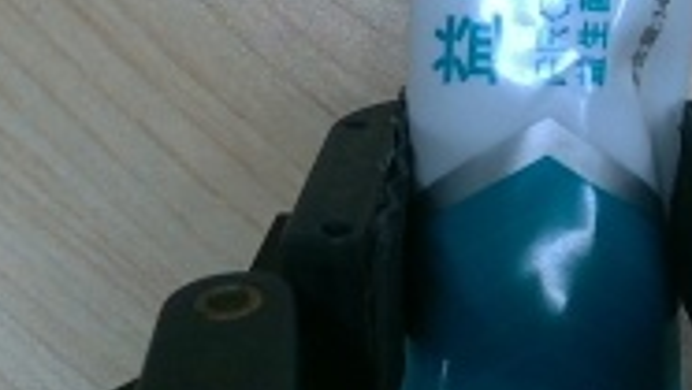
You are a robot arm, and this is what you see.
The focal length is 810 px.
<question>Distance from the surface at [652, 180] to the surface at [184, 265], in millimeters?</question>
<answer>66 millimeters</answer>
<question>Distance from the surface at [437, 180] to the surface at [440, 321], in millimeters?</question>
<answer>14 millimeters</answer>
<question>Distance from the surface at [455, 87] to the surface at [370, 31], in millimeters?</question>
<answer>32 millimeters</answer>
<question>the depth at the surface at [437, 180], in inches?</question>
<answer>3.3 inches</answer>
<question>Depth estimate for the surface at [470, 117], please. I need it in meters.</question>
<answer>0.081 meters</answer>
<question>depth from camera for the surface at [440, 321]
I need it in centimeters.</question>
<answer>8.2 centimeters</answer>
